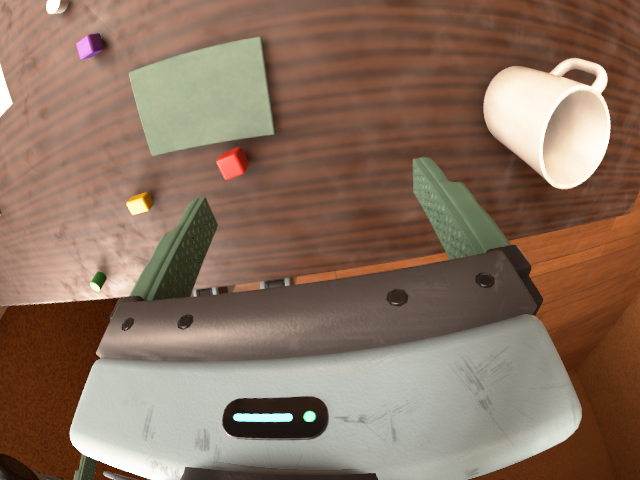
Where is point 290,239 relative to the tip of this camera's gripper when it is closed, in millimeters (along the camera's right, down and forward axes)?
(-27, 24, 180)

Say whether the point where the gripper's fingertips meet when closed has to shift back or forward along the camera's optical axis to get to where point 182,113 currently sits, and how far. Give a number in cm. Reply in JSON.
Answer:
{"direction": "forward", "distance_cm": 7.9}

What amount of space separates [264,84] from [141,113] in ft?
0.405

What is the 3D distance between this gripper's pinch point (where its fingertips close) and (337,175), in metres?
0.139

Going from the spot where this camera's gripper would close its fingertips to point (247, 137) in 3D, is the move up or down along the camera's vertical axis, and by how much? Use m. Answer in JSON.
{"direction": "up", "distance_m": 0.068}

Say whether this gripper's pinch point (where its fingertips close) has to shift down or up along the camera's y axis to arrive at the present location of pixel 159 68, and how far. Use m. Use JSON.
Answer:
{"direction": "up", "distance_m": 0.126}

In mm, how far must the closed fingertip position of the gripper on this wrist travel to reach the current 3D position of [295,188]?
144

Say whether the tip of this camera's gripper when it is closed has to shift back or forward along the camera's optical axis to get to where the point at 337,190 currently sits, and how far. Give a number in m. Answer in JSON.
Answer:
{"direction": "forward", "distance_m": 0.143}

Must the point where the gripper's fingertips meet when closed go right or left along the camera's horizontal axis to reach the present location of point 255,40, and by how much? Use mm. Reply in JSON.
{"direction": "left", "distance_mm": 46}

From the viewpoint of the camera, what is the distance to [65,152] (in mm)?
241

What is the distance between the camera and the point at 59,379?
39.30 inches

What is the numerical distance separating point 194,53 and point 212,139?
0.271ft

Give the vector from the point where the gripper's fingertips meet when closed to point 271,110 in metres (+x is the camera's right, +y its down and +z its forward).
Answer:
(-0.036, -0.088, 0.085)

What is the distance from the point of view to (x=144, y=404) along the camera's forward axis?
0.154 ft

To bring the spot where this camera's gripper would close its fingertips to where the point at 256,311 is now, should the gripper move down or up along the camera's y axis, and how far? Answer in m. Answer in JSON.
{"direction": "down", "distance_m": 0.041}

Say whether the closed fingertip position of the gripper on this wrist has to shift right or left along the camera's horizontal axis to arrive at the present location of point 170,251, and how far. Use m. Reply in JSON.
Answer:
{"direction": "left", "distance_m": 0.058}

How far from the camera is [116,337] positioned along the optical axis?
6.4 centimetres

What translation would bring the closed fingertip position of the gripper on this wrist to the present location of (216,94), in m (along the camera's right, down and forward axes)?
(-0.084, -0.101, 0.071)

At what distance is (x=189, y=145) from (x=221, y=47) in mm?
97

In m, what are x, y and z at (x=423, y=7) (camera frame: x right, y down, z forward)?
(0.087, -0.195, 0.180)
